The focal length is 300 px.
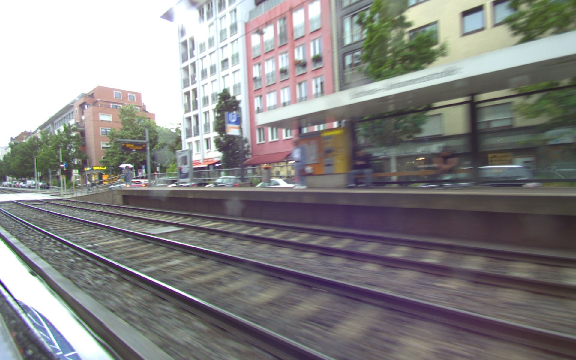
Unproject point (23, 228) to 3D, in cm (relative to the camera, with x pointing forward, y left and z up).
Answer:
(1045, 906, -169)

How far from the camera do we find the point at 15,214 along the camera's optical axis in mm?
16115

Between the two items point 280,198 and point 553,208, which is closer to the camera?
point 553,208

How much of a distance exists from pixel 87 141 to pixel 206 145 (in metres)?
41.6

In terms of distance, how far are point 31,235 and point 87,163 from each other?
203 ft

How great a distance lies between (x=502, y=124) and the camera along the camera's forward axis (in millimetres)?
16044

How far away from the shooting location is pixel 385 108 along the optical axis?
386 inches

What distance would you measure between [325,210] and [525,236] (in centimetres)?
488

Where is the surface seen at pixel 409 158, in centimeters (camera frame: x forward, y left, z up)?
(1915, -807, 125)

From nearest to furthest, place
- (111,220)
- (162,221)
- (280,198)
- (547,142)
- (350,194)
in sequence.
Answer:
(350,194), (280,198), (162,221), (111,220), (547,142)

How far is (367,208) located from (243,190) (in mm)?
4536

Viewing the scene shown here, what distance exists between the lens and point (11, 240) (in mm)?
7141

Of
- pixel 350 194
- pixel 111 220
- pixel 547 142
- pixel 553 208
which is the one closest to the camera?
pixel 553 208

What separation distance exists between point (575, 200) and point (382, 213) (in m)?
3.83

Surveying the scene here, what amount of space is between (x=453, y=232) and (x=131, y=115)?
5670cm

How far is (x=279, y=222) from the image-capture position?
28.7 feet

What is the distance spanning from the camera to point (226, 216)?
1198 centimetres

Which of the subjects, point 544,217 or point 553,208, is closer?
point 553,208

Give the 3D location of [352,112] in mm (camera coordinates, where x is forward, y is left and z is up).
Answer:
(10181, -2360, 2182)

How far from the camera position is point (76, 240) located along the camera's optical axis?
26.9 ft

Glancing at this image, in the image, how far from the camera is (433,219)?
7.26 m

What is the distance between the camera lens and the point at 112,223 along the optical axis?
1077cm

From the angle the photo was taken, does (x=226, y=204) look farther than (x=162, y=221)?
Yes
